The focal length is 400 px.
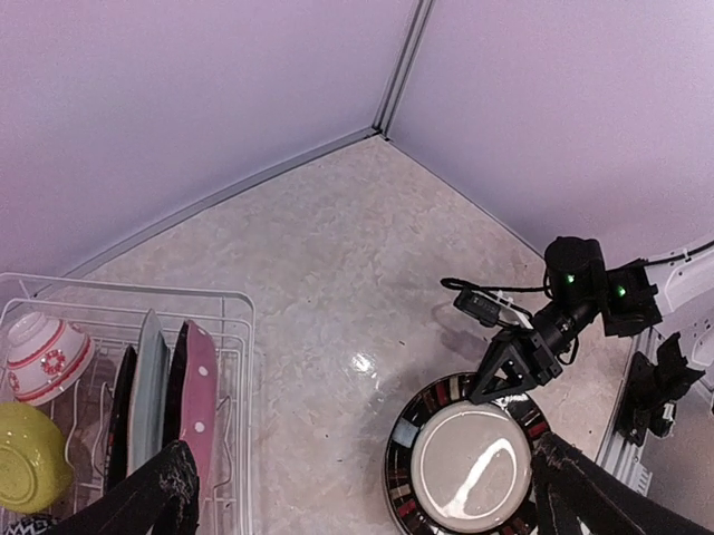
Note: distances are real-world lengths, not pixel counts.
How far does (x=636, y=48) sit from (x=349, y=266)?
2.009 feet

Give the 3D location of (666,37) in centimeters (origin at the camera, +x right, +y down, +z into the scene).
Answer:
(50.2, -37.6, 42.2)

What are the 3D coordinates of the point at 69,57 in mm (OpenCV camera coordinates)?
(-293, -215, 284)

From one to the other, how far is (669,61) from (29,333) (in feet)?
3.05

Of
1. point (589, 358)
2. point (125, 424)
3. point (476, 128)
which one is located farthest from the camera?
point (476, 128)

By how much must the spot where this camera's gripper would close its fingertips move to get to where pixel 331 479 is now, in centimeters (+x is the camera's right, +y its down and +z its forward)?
(-3.0, 18.0, 29.3)

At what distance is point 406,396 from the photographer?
474mm

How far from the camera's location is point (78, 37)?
278 mm

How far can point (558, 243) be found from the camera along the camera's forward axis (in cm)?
42.2

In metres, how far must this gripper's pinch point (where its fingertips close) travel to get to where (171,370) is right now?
0.21

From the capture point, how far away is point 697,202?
20.29 inches

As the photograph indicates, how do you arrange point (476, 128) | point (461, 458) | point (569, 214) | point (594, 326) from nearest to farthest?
point (461, 458), point (594, 326), point (569, 214), point (476, 128)

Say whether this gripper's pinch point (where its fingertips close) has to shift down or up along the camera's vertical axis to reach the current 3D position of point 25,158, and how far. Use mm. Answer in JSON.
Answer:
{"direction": "up", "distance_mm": 171}

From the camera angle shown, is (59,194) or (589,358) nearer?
(59,194)

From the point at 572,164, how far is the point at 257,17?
0.60 m

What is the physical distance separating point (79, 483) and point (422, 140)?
0.89m

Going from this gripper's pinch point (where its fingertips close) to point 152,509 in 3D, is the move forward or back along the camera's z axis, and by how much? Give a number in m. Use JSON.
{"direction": "back", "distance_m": 0.025}

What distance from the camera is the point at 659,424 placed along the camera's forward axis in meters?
0.53

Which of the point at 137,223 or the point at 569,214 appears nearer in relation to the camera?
the point at 137,223

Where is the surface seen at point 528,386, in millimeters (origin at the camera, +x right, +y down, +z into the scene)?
(201, 139, 423)

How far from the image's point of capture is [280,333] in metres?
0.49

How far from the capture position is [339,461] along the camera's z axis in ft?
1.32

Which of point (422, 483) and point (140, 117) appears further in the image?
point (140, 117)

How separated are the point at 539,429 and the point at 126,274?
575mm

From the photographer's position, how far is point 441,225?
2.296ft

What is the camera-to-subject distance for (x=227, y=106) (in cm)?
51.9

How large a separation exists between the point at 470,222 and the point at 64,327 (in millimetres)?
672
